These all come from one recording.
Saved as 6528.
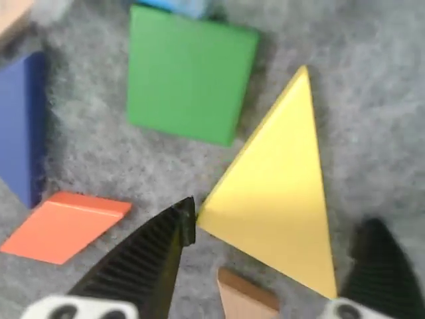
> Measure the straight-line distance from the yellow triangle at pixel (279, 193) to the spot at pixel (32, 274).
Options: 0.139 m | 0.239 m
0.139 m
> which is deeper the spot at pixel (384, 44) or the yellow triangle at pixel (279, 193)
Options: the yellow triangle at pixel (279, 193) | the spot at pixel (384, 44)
the yellow triangle at pixel (279, 193)
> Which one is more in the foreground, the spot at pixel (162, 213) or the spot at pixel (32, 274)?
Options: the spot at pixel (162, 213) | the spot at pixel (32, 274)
the spot at pixel (162, 213)
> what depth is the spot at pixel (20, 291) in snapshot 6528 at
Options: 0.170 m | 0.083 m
0.170 m
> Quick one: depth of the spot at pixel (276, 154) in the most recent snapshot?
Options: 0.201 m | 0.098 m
0.098 m
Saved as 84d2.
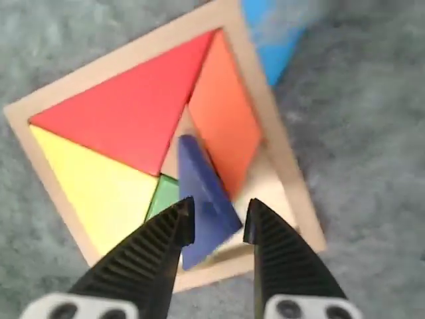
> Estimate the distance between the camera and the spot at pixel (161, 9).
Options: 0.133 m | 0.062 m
0.133 m
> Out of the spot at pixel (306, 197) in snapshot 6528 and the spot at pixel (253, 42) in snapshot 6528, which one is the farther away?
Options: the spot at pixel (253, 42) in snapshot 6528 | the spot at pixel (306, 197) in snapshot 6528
the spot at pixel (306, 197) in snapshot 6528
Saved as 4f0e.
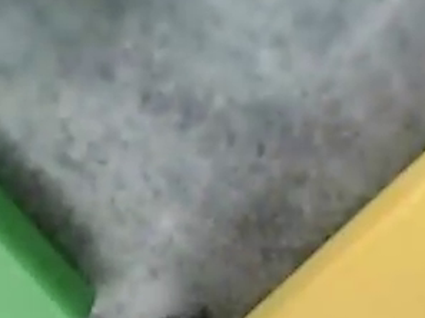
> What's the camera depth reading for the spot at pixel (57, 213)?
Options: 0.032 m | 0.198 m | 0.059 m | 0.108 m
0.108 m
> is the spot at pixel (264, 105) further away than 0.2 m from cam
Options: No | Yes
No
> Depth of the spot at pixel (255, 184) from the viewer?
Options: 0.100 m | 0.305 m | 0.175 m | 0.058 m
0.100 m
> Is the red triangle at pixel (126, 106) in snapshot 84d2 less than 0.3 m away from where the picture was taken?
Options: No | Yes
Yes
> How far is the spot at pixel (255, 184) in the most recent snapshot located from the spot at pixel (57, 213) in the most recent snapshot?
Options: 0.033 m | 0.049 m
0.033 m
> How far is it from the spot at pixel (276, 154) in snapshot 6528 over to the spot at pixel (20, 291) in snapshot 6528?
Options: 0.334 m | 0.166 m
0.166 m
